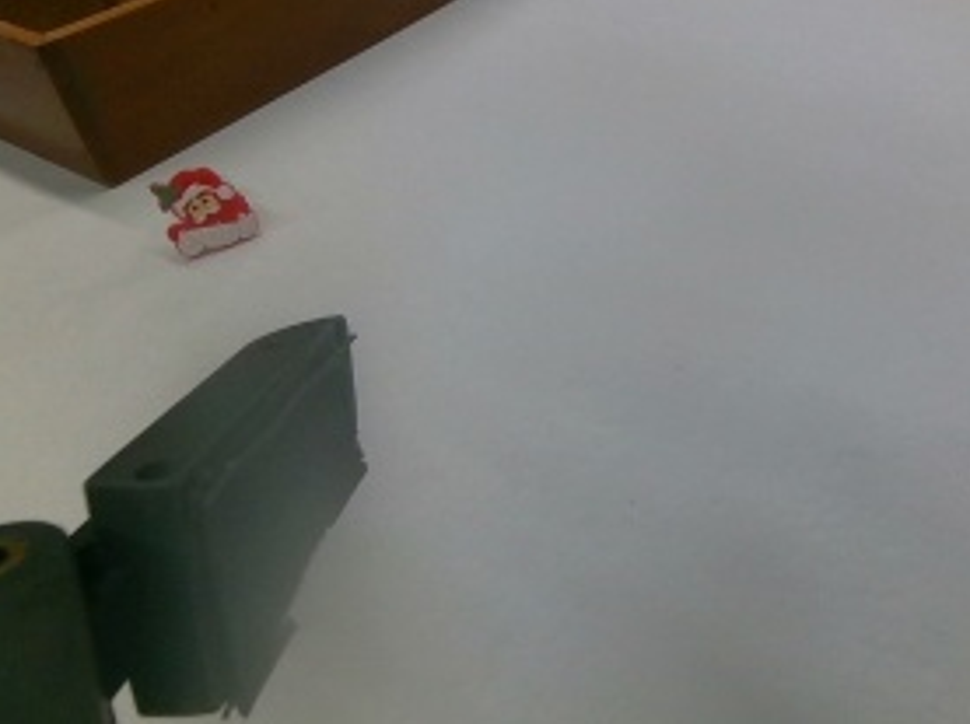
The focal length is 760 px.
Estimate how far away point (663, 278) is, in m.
0.218
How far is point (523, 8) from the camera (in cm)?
36.4
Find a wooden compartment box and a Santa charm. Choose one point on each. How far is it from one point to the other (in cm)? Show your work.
Wooden compartment box: pixel (120, 19), depth ≈ 24.1 cm
Santa charm: pixel (215, 225), depth ≈ 22.8 cm
Offset in the image plane ≈ 7.7 cm
Depth offset = 24.1 - 22.8 = 1.3 cm
Total distance = √(offset in the image plane² + depth offset²) = √(7.7² + 1.3²) = 7.8 cm
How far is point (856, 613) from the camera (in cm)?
14.5
